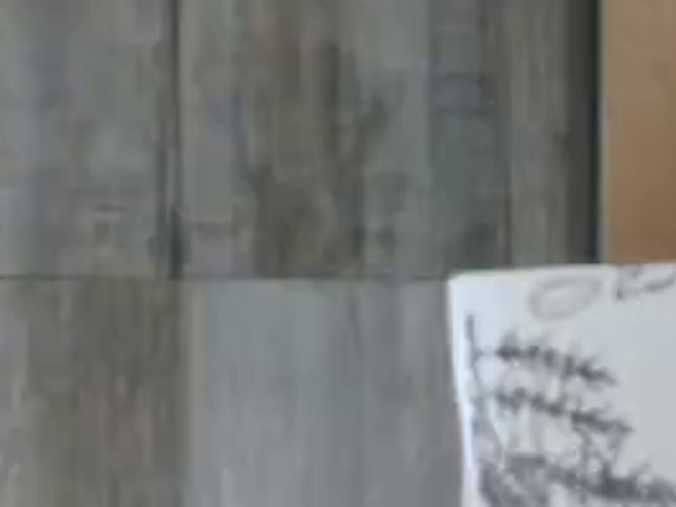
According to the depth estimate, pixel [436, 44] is 39.9 centimetres from the camera.
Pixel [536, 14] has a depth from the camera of 39.9 centimetres.
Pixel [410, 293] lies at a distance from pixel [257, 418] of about 5.0 centimetres.
